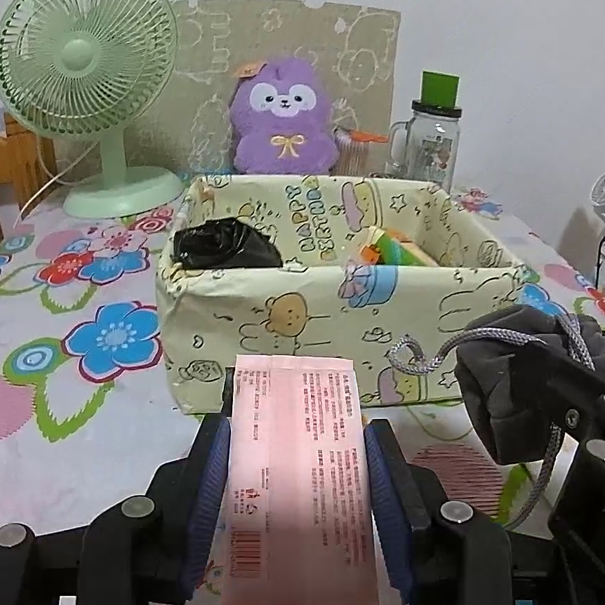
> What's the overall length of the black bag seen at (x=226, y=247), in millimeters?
49
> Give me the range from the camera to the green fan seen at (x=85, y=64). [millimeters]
357
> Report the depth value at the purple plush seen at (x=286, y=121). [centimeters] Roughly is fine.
53
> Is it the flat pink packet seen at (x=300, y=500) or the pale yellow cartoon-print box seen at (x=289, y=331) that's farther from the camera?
pale yellow cartoon-print box
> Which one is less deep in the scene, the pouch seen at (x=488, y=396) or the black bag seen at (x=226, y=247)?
pouch
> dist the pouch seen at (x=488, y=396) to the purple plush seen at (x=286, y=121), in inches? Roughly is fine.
20
